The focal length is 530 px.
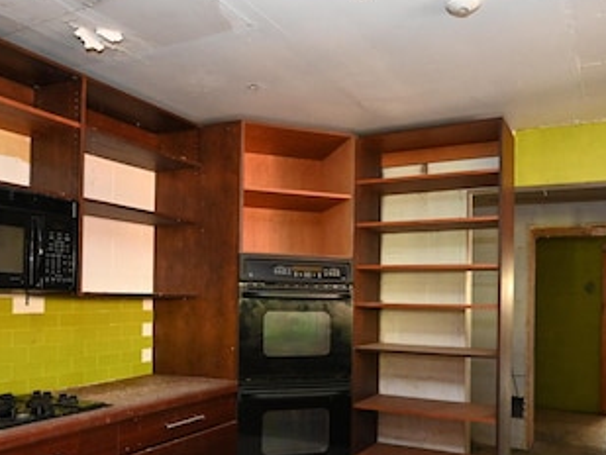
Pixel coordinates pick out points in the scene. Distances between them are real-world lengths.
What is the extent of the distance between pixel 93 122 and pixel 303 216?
128cm

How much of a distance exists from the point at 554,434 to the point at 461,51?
442cm

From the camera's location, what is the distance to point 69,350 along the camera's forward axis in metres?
2.67

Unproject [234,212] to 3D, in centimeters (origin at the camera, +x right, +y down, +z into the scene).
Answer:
(-36, -6, 296)

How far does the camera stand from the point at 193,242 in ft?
10.2

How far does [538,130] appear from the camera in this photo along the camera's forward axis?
3.09 metres

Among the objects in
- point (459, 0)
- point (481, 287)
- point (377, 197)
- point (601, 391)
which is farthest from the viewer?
point (601, 391)

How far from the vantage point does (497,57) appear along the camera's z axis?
7.36 feet

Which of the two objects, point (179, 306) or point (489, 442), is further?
point (489, 442)

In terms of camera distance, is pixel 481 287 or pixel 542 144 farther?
pixel 481 287

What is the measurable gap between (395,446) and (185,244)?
5.87ft

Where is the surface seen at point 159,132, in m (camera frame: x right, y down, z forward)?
(-0.82, -0.53, 3.26)

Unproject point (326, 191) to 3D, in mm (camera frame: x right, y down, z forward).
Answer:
(157, -204, 3288)

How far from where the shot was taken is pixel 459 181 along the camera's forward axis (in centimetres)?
307

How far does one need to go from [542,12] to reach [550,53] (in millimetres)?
340

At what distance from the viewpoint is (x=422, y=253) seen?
332cm

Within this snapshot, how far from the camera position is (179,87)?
2.71 m

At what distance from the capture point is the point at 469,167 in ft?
10.6

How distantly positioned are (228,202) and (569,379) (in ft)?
17.3

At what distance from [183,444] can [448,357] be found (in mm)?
1623

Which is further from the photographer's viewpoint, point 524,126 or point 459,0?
point 524,126

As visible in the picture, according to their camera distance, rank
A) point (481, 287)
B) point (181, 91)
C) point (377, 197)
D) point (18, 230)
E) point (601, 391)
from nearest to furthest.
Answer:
point (18, 230) < point (181, 91) < point (377, 197) < point (481, 287) < point (601, 391)

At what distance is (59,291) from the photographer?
2.27m
